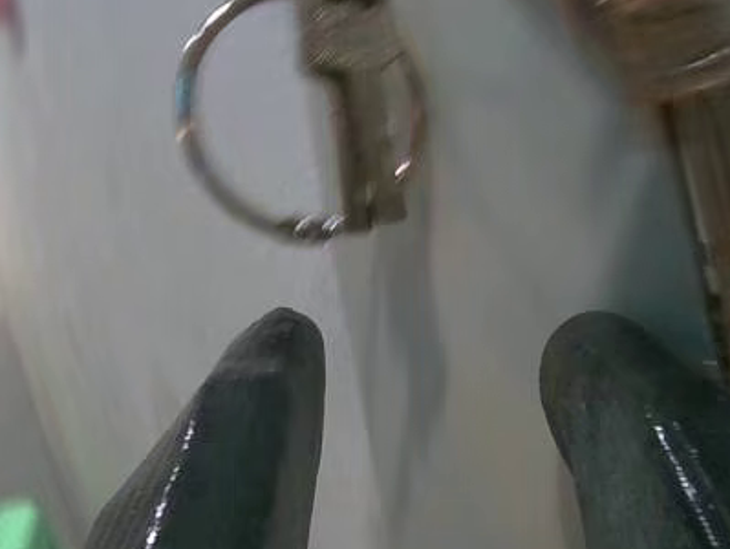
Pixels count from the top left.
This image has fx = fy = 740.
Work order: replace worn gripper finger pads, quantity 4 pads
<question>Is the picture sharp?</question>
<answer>No, it is rather blurry, especially around the metal items at the top.</answer>
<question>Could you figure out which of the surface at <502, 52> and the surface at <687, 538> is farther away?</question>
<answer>the surface at <502, 52></answer>
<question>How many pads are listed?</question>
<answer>The work order lists 4 pads.</answer>
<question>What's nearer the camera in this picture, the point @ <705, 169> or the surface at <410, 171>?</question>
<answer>the point @ <705, 169></answer>
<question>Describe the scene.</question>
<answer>Two dark, rounded gripper fingers point into view over a pale grey surface. Beyond them is a shiny metal ring with a metal piece across it, and a brownish object sits at the right edge. A bit of bright green shows in the lower left corner.</answer>
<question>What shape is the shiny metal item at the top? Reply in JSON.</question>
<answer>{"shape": "ring"}</answer>
